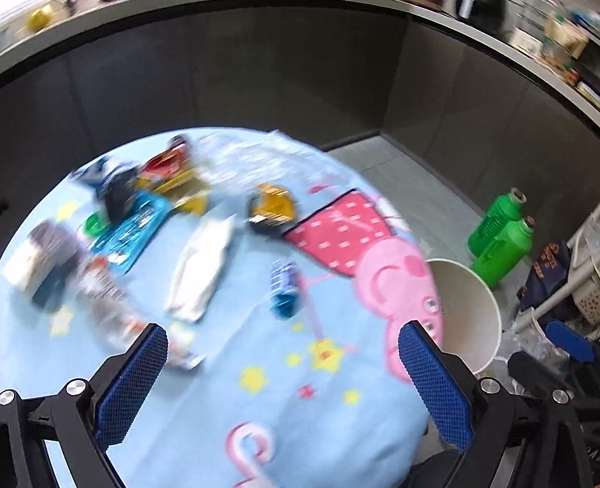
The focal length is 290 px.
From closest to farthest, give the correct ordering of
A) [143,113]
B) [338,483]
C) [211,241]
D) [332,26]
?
[338,483], [211,241], [143,113], [332,26]

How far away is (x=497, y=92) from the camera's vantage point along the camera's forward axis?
0.867 meters

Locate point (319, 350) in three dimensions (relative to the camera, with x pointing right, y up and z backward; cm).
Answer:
(1.8, -9.2, -23.9)

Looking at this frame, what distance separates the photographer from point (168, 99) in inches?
27.93

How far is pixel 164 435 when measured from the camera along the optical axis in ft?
0.579

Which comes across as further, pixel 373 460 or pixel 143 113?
pixel 143 113

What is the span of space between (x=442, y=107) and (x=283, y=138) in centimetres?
111.5

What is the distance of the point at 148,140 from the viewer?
1.334ft

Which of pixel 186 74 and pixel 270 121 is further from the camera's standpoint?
pixel 270 121

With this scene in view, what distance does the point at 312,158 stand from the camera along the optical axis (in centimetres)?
40.0

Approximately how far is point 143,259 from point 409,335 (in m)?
0.272

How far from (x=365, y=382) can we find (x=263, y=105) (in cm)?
97.0

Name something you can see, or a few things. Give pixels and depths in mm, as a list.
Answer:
- teal packet [132,228]: 283 mm

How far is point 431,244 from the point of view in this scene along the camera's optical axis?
42.95 inches

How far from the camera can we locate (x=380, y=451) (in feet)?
0.607

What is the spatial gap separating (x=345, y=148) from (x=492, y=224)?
0.820 m

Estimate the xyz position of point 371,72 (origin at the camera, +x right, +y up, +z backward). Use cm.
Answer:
(33.7, 78.7, -113.8)

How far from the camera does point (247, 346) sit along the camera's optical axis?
0.235 meters
